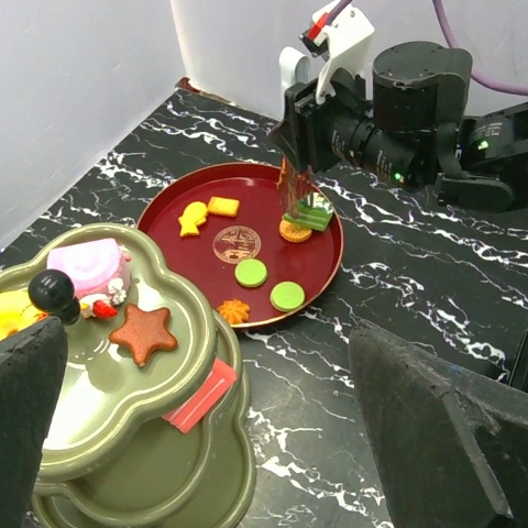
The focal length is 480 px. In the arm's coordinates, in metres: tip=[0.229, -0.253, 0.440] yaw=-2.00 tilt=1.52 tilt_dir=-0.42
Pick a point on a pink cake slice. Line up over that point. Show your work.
Pink cake slice: at (90, 261)
Going straight down, the gripper lands: below the image
Error right in the image ~ -0.102 m
Error up in the image ~ 0.146 m
Image right, in the arm's axes = (cos(yaw), sin(yaw)) = (cos(-2.00), sin(-2.00)) = (-0.416, -0.909)
Image up, in the arm's axes = (-sin(yaw), cos(yaw)) = (0.909, -0.416)
Move = error right * image right + error up * image up = -0.102 * (-0.416, -0.909) + 0.146 * (0.909, -0.416) = (0.175, 0.032) m
Target = tip + move = (0.229, -0.253) + (0.175, 0.032) = (0.404, -0.221) m
Distance to move = sqrt(0.175**2 + 0.032**2) = 0.178 m
Already lined up (within 0.02 m)? 0.178 >= 0.02, so no
